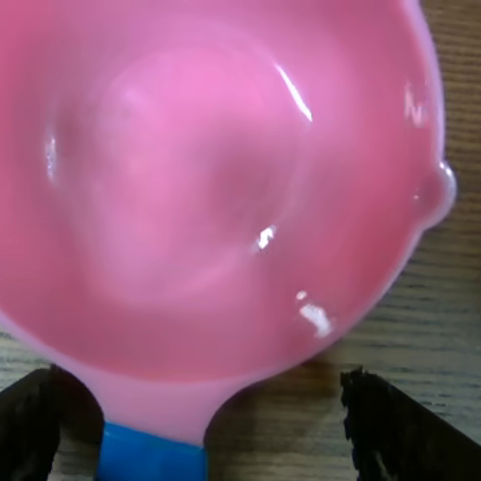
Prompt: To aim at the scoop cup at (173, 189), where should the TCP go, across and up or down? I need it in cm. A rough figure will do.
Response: left 1 cm, up 4 cm

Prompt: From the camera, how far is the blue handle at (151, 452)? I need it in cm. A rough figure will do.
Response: ~7 cm

